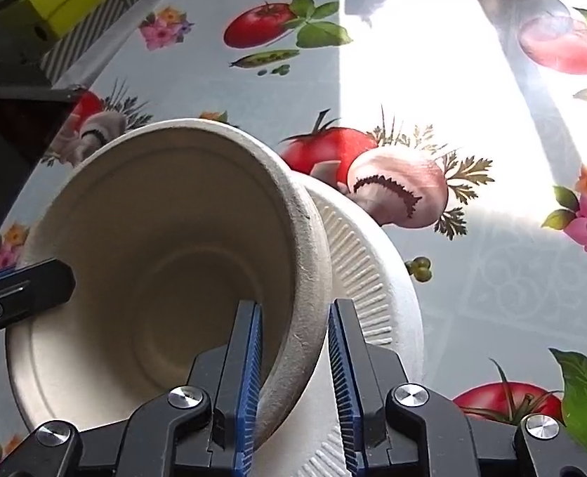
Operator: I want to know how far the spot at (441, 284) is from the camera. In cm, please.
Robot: 18.1 centimetres.
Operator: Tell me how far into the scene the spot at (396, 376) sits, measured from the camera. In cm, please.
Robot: 9.0 centimetres.
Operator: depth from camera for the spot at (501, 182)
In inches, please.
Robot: 7.7 inches.
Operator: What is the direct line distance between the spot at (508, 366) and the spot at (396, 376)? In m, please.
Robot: 0.092 metres.
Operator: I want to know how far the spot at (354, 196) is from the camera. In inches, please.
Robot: 8.6 inches.
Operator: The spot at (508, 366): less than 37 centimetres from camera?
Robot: Yes.
